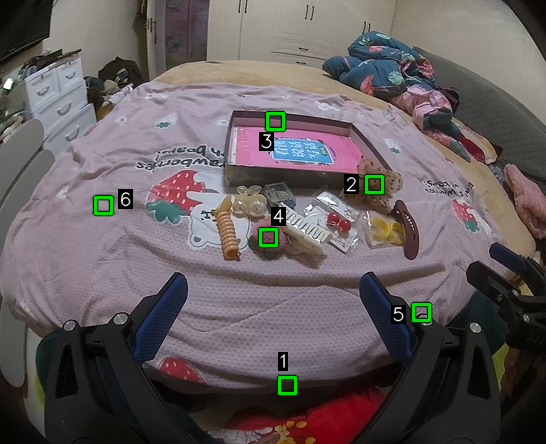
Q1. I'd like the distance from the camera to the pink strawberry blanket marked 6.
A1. 24.4 cm.

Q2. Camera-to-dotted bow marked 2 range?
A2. 30.2 cm.

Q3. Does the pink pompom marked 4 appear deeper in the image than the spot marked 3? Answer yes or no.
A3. No.

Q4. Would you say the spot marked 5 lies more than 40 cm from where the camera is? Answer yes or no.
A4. No.

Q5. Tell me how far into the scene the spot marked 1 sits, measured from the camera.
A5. 16.0 cm.

